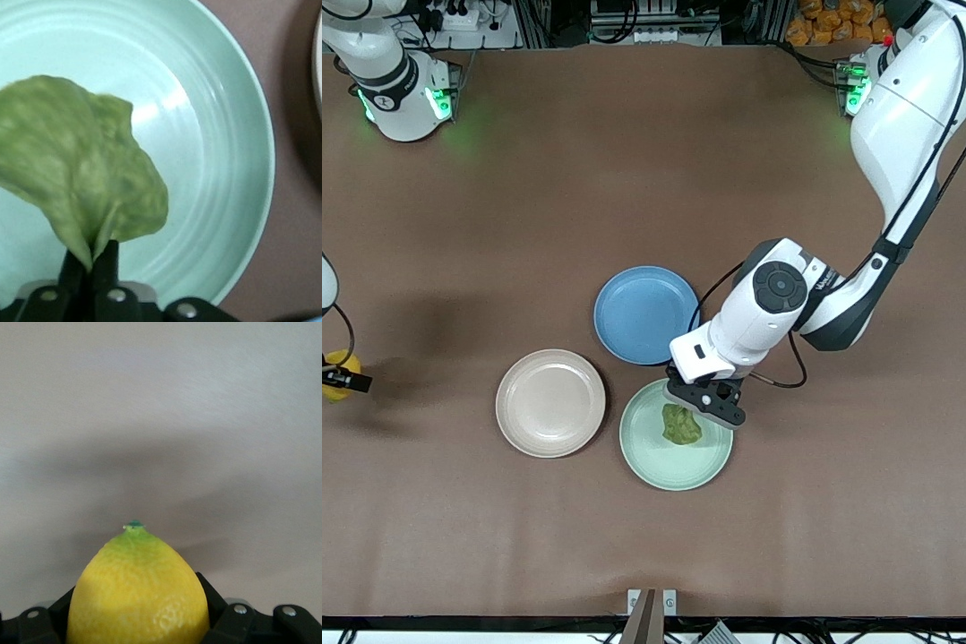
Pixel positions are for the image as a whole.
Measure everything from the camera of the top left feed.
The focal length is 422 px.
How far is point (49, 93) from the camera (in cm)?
13.6
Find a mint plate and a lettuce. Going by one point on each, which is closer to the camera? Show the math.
Mint plate: at (203, 71), depth ≈ 23.4 cm
Lettuce: at (67, 168), depth ≈ 13.4 cm
Depths: 13.4 < 23.4
Closer: lettuce
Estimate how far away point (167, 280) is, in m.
0.211
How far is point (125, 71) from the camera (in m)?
0.233
